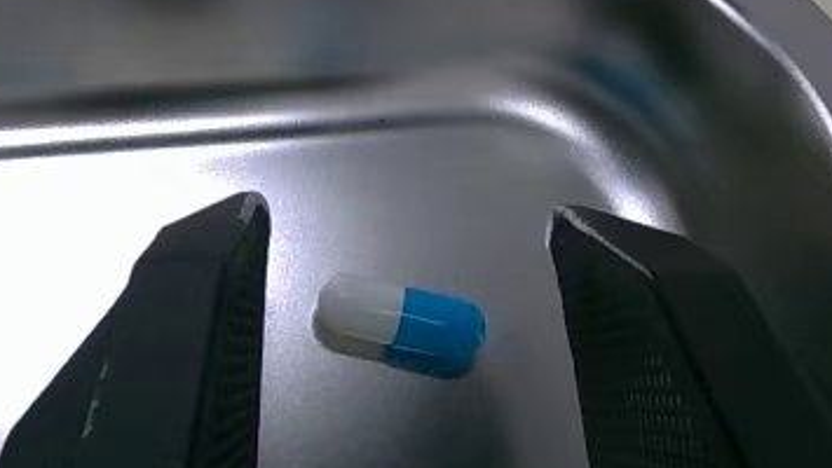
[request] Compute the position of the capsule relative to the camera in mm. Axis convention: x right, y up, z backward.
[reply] 9, -20, -110
